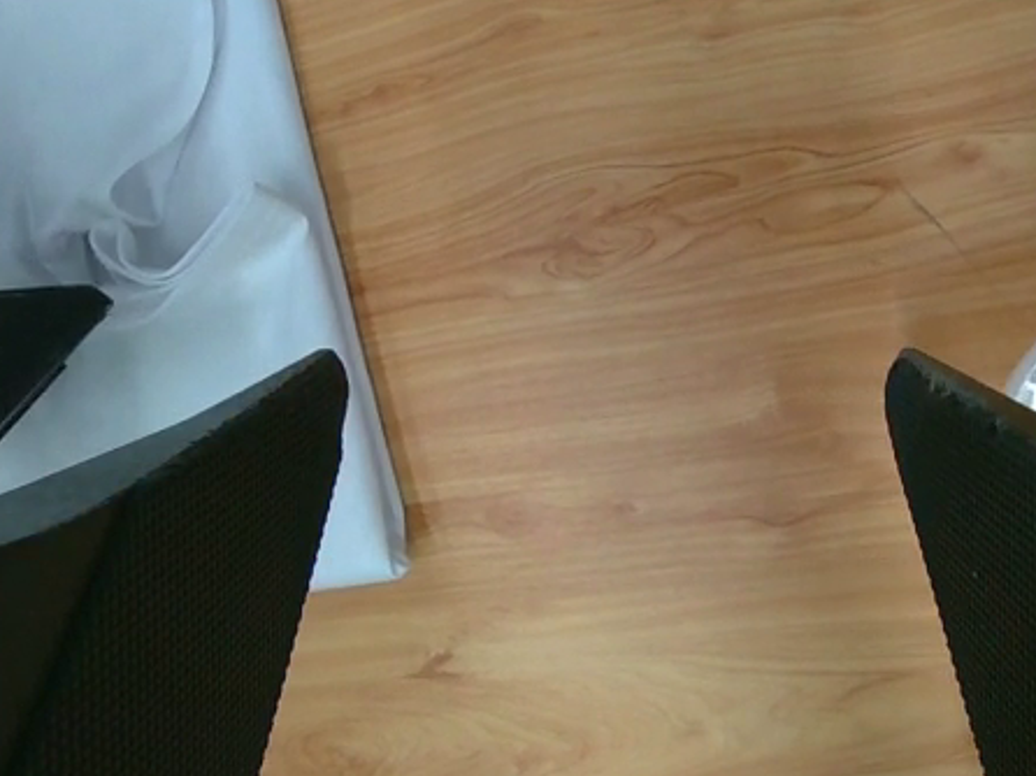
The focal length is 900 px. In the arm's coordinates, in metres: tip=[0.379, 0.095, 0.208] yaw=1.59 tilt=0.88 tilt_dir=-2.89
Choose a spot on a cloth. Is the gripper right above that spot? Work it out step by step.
Cloth: at (101, 121)
Going straight down, the gripper lands at: (760, 303)
Offset right in the image ≈ -0.292 m
Offset up in the image ≈ 0.078 m
Image right, in the arm's axes = (cos(yaw), sin(yaw)) = (cos(1.59), sin(1.59)) = (-0.019, 1.000)
Image up, in the arm's axes = (-sin(yaw), cos(yaw)) = (-1.000, -0.019)
Move = offset right × image right + offset up × image up = -0.292 × (-0.019, 1.000) + 0.078 × (-1.000, -0.019) = (-0.072, -0.293) m
Target = tip + move = (0.379, 0.095) + (-0.072, -0.293) = (0.307, -0.198) m
Distance to move = √((-0.072)² + (-0.293)²) = 0.302 m
Lined up (within 0.02 m)? 0.302 ≥ 0.02, so no
